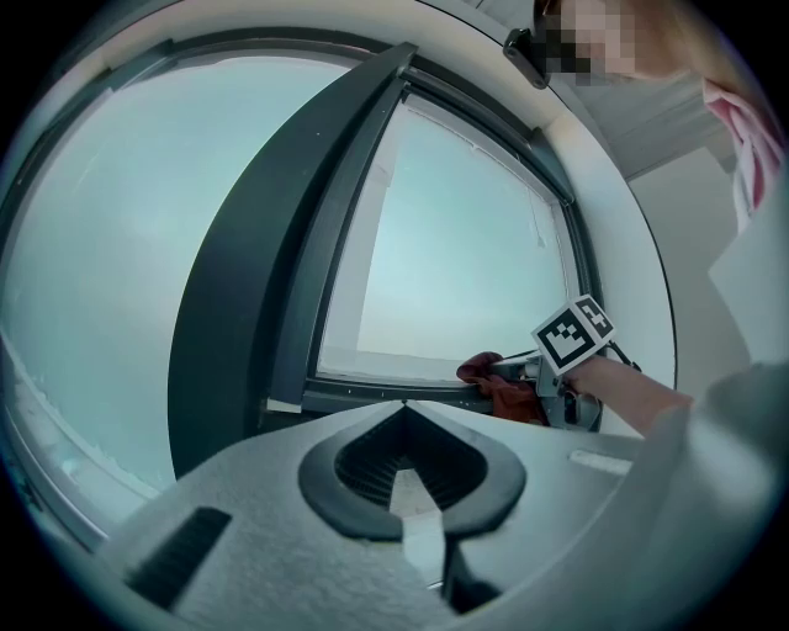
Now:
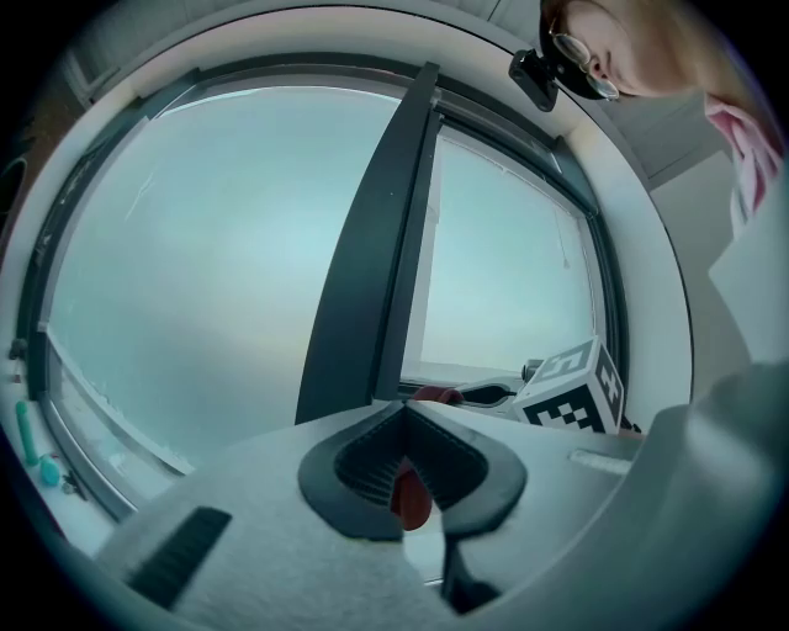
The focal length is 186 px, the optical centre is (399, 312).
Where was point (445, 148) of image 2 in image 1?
[408, 116]
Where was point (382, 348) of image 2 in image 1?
[282, 327]
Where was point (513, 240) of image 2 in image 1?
[480, 216]
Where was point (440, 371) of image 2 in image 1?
[383, 364]
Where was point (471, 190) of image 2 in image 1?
[434, 159]
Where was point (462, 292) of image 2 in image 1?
[415, 267]
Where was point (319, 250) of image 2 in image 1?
hidden
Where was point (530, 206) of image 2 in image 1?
[501, 185]
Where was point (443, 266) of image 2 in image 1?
[391, 235]
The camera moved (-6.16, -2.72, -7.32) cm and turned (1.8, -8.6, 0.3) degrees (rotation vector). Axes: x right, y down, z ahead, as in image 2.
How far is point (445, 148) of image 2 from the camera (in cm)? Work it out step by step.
Match in image 1: (408, 116)
Lens distortion: too large to triangulate
Depth by eye ≈ 47.8 cm
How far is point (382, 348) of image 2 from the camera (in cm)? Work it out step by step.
Match in image 1: (282, 327)
Lens distortion: too large to triangulate
Depth by eye ≈ 24.3 cm
